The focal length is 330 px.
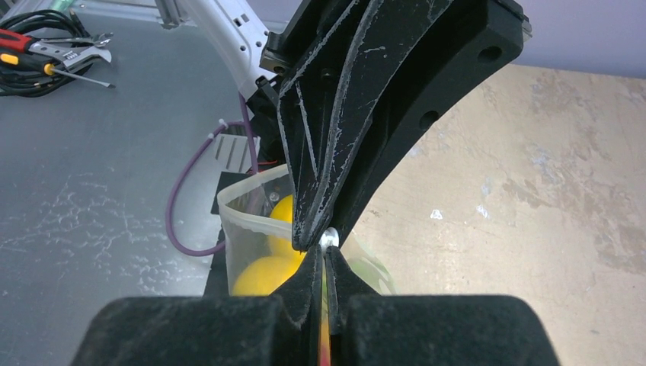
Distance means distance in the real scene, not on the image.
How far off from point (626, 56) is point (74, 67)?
0.993m

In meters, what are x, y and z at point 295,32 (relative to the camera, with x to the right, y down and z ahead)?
(-0.015, -0.072, 0.153)

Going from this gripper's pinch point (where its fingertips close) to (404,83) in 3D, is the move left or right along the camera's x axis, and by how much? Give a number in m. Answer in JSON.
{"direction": "right", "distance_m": 0.032}

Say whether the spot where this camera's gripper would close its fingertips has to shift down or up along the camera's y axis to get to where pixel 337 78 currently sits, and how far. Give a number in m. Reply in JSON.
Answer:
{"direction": "up", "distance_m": 0.074}

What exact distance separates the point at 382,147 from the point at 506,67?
616 millimetres

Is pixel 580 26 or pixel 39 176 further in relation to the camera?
pixel 580 26

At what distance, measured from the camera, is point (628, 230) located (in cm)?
47.5

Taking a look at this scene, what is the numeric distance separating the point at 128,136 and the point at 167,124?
5.8 cm

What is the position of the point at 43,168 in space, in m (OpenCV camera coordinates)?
(-0.404, -0.026, 0.461)

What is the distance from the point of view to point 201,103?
531 millimetres

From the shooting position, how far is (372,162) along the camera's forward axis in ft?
0.470

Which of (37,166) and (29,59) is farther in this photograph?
(29,59)

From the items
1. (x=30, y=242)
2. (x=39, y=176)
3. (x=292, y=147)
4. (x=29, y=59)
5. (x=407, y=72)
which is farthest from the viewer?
(x=29, y=59)

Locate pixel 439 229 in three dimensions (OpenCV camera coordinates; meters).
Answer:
(0.154, 0.059, 0.458)

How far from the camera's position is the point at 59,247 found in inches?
16.16

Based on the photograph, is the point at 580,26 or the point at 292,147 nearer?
the point at 292,147

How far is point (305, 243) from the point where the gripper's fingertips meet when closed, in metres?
0.010

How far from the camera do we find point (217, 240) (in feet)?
1.397

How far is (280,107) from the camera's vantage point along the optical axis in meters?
0.173

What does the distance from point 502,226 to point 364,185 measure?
1.301 ft

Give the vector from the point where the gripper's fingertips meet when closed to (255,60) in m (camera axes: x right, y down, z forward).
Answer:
(-0.077, -0.161, 0.204)

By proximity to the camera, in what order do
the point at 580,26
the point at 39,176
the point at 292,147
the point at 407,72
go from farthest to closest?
the point at 580,26 > the point at 39,176 > the point at 292,147 > the point at 407,72

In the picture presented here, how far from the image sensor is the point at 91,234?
421 mm

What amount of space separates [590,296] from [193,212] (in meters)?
0.534

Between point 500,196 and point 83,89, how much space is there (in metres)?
0.679

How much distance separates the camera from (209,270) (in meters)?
0.408

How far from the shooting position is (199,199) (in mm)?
451
